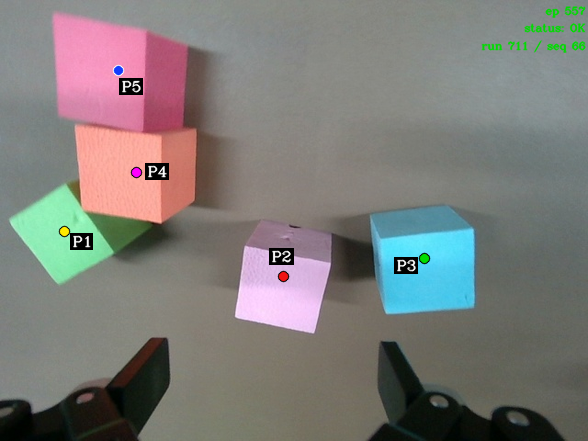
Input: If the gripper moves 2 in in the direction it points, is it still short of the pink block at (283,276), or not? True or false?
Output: true
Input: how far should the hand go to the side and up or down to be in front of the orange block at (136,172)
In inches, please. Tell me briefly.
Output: Shift it 3.8 in left and 3.5 in up.
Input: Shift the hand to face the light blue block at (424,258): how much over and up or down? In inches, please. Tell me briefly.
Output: Just 3.7 in right and 1.3 in up.
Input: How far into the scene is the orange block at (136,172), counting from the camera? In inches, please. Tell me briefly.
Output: Its depth is about 9.2 in.
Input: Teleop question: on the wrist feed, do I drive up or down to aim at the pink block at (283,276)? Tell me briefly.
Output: Nudge it up.
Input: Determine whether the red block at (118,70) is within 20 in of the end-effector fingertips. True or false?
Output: true
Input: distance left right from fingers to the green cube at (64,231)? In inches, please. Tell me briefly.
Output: Best guess: 6.3 in left.
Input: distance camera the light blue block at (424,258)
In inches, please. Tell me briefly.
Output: Maybe 9.4 in.
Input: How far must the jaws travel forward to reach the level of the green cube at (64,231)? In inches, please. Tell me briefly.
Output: Estimated 3.9 in.
